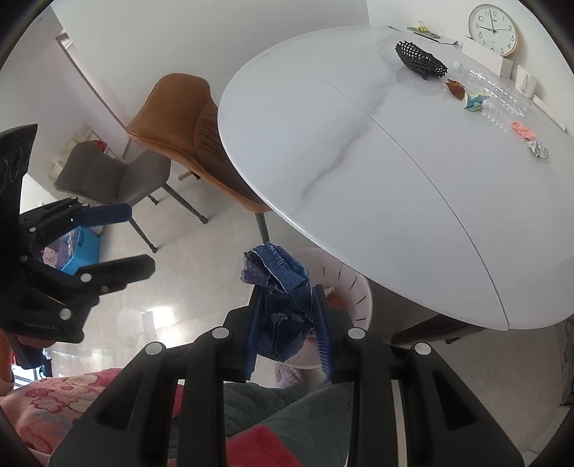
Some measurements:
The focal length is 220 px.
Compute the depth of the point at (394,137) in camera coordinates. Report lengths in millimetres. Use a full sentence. Seen from the camera, the point at (394,137) lies at a depth of 270 millimeters.
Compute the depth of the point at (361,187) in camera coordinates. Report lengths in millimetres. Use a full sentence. Seen from the camera, the point at (361,187) lies at a depth of 248 millimeters.
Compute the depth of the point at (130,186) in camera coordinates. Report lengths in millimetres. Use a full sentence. Seen from the camera, the point at (130,186) lies at a depth of 974 millimeters.
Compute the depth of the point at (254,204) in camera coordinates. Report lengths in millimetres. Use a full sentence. Seen from the camera, the point at (254,204) lies at a depth of 665 millimeters.
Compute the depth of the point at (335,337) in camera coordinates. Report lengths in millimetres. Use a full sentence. Seen from the camera, the point at (335,337) lies at a depth of 80 millimeters.
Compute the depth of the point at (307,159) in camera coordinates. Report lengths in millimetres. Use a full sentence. Seen from the camera, the point at (307,159) lies at a depth of 287 millimeters.
